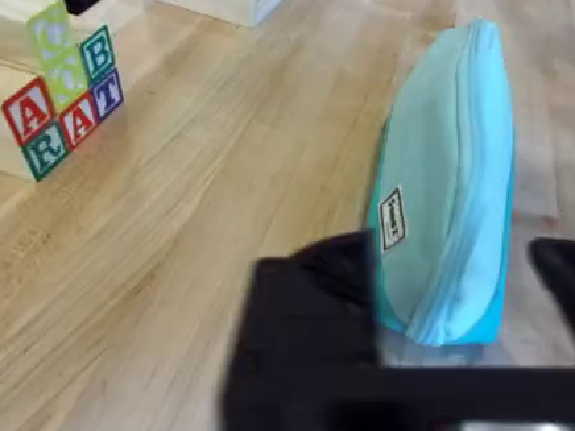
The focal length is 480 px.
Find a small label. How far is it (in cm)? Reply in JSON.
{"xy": [393, 222], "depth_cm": 23.2}
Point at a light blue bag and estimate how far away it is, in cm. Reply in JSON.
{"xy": [439, 206], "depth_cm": 20.4}
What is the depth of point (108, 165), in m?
0.301
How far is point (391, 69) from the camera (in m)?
0.424
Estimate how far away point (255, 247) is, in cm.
27.6
